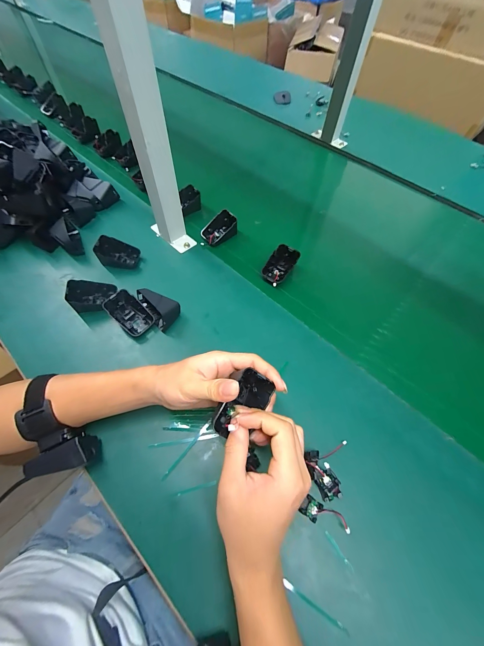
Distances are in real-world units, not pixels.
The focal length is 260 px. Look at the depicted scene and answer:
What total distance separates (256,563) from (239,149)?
848mm

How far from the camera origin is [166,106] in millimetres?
869

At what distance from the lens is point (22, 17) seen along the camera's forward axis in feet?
3.841

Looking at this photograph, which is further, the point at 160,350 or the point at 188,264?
the point at 188,264

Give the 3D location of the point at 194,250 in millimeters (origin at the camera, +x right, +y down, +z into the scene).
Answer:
(-93, -143, 519)

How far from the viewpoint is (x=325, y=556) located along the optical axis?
276 mm

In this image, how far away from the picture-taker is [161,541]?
0.280 meters

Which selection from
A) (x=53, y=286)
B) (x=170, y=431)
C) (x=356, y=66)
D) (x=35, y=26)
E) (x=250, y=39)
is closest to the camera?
(x=170, y=431)

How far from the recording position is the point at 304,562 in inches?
10.76

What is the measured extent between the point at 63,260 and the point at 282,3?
2.369 m

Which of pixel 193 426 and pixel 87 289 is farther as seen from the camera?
pixel 87 289

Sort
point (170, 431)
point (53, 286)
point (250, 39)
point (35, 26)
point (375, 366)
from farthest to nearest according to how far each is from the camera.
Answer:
point (250, 39) > point (35, 26) > point (53, 286) > point (375, 366) > point (170, 431)

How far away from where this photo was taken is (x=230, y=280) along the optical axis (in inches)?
18.84

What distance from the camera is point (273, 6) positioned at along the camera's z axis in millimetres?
1733

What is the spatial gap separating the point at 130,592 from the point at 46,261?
1.747ft

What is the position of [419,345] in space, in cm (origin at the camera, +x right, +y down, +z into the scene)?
(29.5, 3.7, 43.5)

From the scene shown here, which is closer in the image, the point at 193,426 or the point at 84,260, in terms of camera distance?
the point at 193,426

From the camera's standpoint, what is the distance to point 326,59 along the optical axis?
5.238 feet

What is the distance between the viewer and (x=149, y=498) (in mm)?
298

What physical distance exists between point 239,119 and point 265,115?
8.6 cm

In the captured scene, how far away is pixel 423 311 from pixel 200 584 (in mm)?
501

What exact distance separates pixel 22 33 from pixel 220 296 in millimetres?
1940

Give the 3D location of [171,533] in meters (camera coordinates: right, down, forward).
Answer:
(-0.076, 0.228, 0.284)
